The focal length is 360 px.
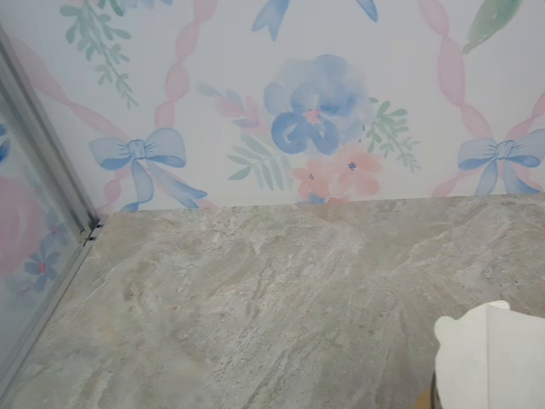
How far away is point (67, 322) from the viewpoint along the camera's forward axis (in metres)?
0.467

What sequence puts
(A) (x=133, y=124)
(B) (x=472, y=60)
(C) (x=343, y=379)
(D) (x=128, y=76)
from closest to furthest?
(C) (x=343, y=379) < (B) (x=472, y=60) < (D) (x=128, y=76) < (A) (x=133, y=124)

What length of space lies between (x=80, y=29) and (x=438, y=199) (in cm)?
55.4

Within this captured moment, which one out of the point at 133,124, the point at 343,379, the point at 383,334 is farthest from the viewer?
the point at 133,124

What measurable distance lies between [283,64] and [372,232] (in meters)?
0.255

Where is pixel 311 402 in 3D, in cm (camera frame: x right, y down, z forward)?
(4.1, 19.0, 34.5)

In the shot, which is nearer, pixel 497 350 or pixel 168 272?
pixel 497 350

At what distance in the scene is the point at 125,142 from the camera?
0.585 metres

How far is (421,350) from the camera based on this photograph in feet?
1.218

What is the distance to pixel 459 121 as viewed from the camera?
519 mm

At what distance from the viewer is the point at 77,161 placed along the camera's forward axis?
0.610m

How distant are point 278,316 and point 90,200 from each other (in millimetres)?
397

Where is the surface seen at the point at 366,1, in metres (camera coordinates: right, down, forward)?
(0.119, -0.230, 0.454)

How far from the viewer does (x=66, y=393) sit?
39.1 cm

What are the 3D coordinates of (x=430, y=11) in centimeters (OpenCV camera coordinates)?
(20.1, -22.4, 45.1)

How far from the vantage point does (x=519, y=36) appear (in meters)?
0.453

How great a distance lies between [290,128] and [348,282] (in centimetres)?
23.2

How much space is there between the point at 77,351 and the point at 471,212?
1.887ft

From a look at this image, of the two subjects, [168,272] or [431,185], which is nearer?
[168,272]

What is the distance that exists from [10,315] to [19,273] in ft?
0.177

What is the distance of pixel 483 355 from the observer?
193mm

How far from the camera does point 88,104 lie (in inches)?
21.92

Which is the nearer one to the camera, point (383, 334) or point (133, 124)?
point (383, 334)
